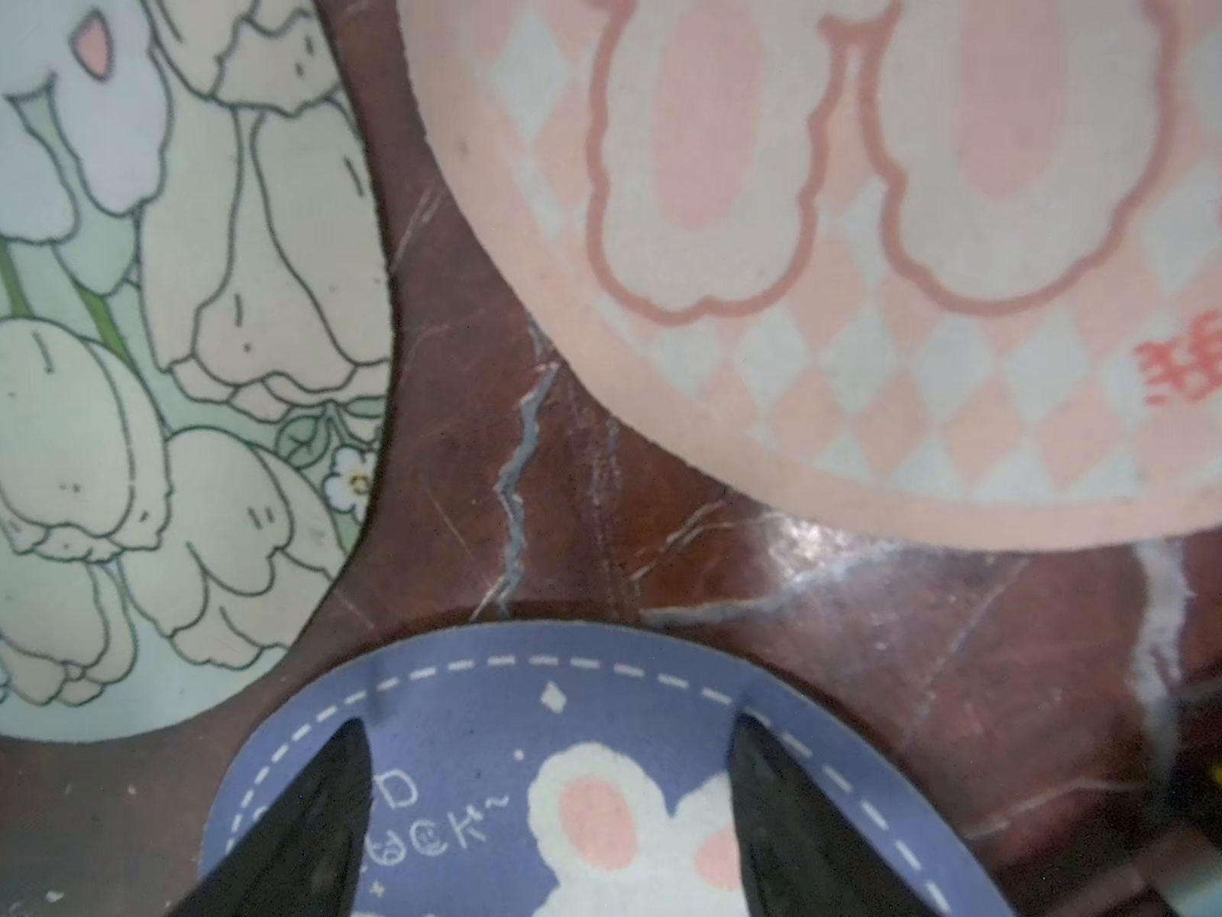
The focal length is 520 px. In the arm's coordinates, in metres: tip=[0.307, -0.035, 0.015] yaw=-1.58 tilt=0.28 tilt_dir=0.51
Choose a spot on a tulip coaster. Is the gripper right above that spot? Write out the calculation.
Tulip coaster: at (110, 313)
Spot straight below the gripper: (549, 725)
Gap right in the picture ≈ -0.079 m
Gap up in the picture ≈ 0.072 m
Picture right, in the arm's axes = (cos(yaw), sin(yaw)) = (cos(-1.58), sin(-1.58)) = (-0.009, -1.000)
Picture up, in the arm's axes = (-sin(yaw), cos(yaw)) = (1.000, -0.009)
Move = gap right * picture right + gap up * picture up = -0.079 * (-0.009, -1.000) + 0.072 * (1.000, -0.009) = (0.073, 0.078) m
Goal = tip + move = (0.307, -0.035) + (0.073, 0.078) = (0.380, 0.043) m
Length of the move = sqrt(0.073^2 + 0.078^2) = 0.107 m
Lined up (within 0.02 m)? 0.107 >= 0.02, so no
